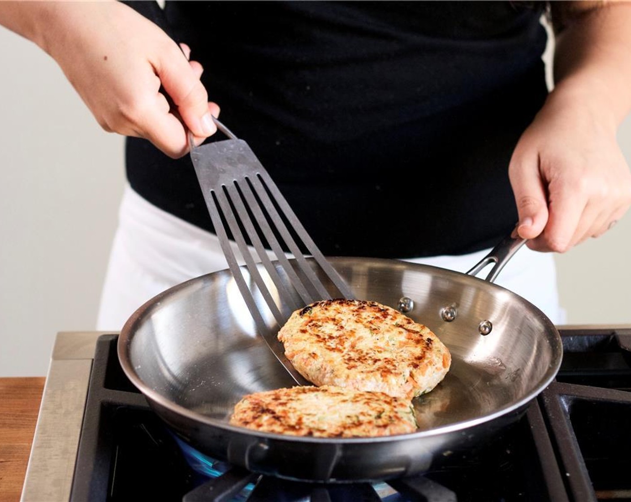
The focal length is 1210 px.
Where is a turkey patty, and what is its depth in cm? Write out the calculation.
Position in the image: (364, 348)
Edges: (279, 331), (448, 366)
Size in the image = √((448 - 279)² + (366 - 331)²) = 173 px
Actual size ≈ 10.1 cm
Distance = focal length × actual size / size in the image = 1210 × 10.1 / 173 = 70.6 cm
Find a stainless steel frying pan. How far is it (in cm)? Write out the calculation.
Position in the image: (235, 364)
Edges: (127, 373), (559, 361)
Size in the image = √((559 - 127)² + (373 - 361)²) = 432 px
Actual size ≈ 25.1 cm
Distance = focal length × actual size / size in the image = 1210 × 25.1 / 432 = 70.3 cm
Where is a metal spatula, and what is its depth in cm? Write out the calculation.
Position in the image: (262, 226)
Edges: (215, 120), (306, 383)
Size in the image = √((306 - 215)² + (383 - 120)²) = 278 px
Actual size ≈ 17.3 cm
Distance = focal length × actual size / size in the image = 1210 × 17.3 / 278 = 75.3 cm
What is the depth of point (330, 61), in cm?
89.3
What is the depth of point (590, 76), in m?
0.875
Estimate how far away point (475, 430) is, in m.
0.590
